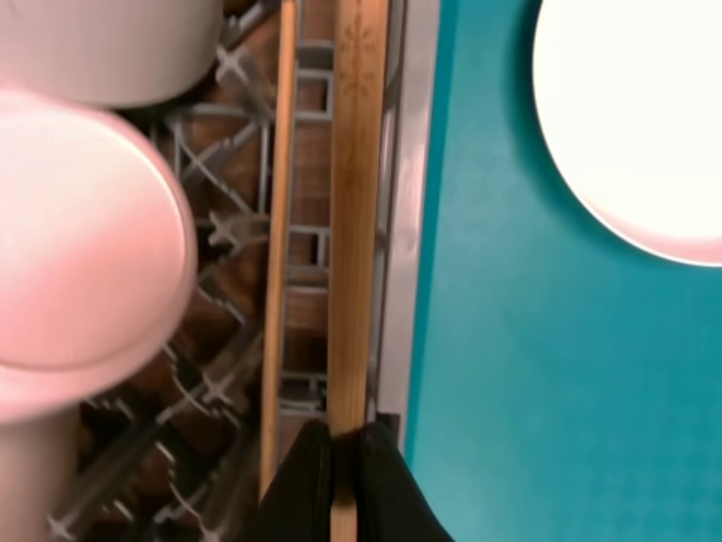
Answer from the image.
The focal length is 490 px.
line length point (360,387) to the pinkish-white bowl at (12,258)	113 mm
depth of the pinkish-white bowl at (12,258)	135 mm
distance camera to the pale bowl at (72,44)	138 mm
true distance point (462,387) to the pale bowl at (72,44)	221 mm
